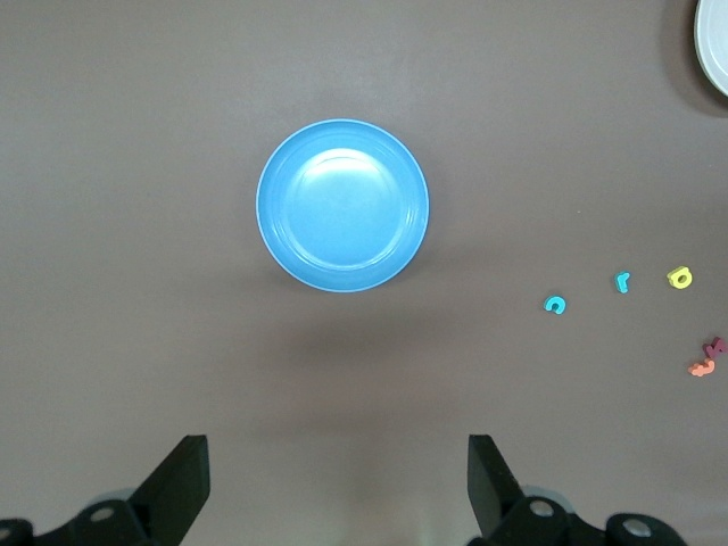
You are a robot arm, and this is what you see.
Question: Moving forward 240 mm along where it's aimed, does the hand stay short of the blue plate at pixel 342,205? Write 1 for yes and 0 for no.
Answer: 1

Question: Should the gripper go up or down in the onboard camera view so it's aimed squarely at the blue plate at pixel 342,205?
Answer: That's a move up.

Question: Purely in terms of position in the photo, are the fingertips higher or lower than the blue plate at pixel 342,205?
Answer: The fingertips are lower in the photo.

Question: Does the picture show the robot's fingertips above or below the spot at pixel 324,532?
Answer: The robot's fingertips appear above the spot at pixel 324,532 in the picture.

